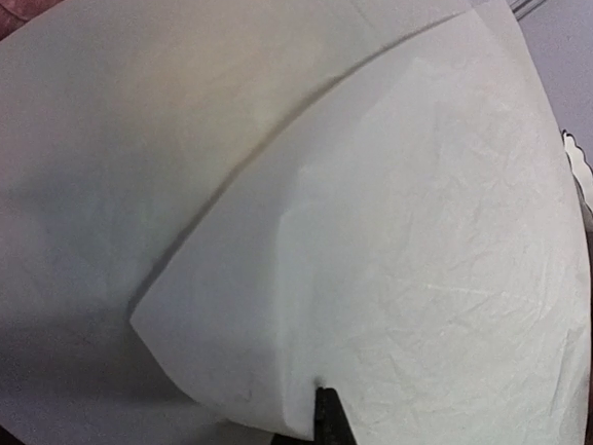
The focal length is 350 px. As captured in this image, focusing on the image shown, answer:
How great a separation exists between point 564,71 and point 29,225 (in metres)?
0.803

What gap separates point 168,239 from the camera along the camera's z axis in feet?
0.342

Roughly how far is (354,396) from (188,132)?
0.104 m

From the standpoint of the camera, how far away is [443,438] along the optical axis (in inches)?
4.49

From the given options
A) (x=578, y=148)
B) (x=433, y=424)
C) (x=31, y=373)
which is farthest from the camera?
(x=578, y=148)

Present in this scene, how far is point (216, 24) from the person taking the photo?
0.406ft

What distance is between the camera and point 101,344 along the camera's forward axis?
9.3 cm

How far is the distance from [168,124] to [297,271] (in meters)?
0.067

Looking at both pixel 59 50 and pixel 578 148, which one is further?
pixel 578 148

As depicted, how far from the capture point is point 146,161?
10.7 centimetres

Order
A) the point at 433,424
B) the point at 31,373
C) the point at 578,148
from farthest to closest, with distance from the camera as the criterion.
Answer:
the point at 578,148, the point at 433,424, the point at 31,373

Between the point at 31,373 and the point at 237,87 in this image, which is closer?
the point at 31,373

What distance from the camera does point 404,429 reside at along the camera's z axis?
107 millimetres

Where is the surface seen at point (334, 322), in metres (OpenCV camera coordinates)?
(0.012, 0.031, 0.105)

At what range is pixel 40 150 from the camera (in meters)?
0.096

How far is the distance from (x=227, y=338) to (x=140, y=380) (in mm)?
34

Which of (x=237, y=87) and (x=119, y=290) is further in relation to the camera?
(x=237, y=87)

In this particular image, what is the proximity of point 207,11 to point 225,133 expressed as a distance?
58 mm

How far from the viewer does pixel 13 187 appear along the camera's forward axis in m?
0.092

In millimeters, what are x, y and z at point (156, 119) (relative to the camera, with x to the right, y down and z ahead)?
(-49, -36, 110)

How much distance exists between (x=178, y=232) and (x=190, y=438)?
0.222 ft

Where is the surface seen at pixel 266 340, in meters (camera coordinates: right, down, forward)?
(-0.009, 0.034, 0.096)

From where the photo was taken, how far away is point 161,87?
0.370 ft
